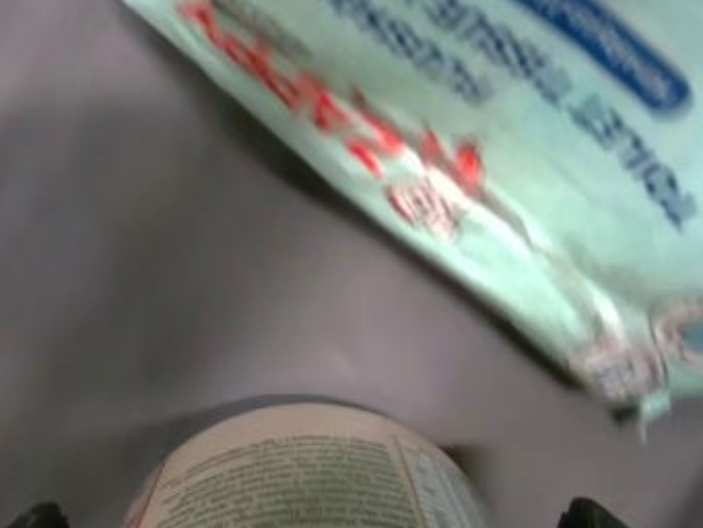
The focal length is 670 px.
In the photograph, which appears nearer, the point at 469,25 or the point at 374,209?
the point at 469,25

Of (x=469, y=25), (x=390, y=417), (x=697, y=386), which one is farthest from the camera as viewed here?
(x=390, y=417)

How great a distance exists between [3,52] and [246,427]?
0.07 m

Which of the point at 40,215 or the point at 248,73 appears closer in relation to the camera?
the point at 248,73

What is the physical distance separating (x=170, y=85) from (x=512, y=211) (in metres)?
0.06

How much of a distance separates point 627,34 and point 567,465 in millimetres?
79

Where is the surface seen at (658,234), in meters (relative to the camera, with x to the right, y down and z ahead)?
(0.037, -0.004, 0.083)

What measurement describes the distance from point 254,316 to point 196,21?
0.05 meters

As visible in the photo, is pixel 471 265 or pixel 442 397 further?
pixel 442 397

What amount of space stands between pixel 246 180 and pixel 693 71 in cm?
6.5

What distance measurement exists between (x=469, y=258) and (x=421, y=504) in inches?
1.35

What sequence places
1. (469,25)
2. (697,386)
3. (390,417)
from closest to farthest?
1. (469,25)
2. (697,386)
3. (390,417)

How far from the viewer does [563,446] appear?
0.12m

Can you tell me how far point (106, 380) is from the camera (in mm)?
111

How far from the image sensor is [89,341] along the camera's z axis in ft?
0.36

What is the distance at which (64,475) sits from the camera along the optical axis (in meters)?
0.11

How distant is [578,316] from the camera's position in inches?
3.76

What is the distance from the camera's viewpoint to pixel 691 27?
6.9cm

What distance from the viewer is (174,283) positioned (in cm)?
11.0

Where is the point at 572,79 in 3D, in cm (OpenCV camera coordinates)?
(2.4, -2.0, 7.5)

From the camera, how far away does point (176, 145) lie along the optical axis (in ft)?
0.35

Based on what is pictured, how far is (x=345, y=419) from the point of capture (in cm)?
10.4

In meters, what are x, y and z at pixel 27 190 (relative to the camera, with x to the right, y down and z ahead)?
(-0.052, -0.012, 0.105)
